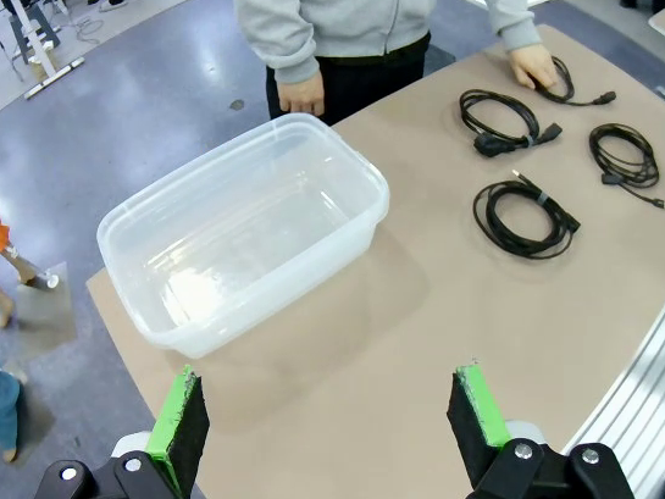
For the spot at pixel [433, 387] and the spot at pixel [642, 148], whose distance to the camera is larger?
the spot at pixel [642, 148]
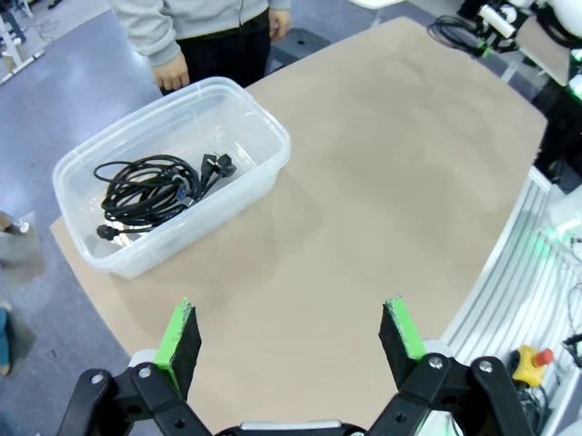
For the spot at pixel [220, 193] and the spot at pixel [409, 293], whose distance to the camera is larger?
the spot at pixel [409, 293]
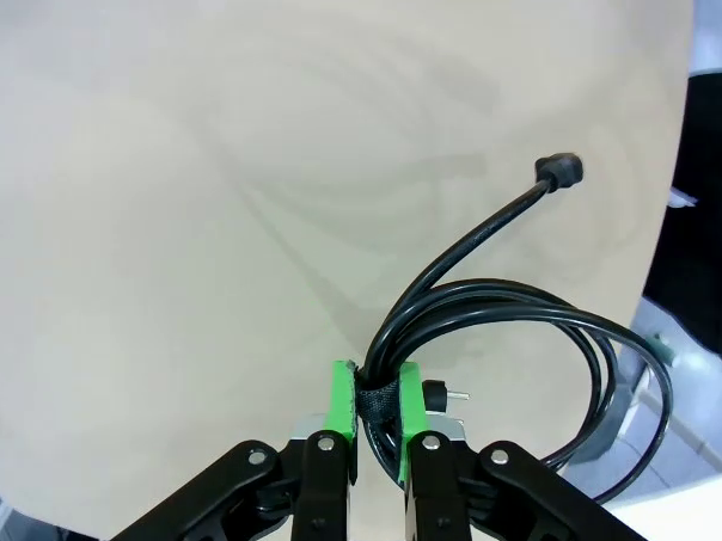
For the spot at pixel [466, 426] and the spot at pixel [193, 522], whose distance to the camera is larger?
the spot at pixel [466, 426]
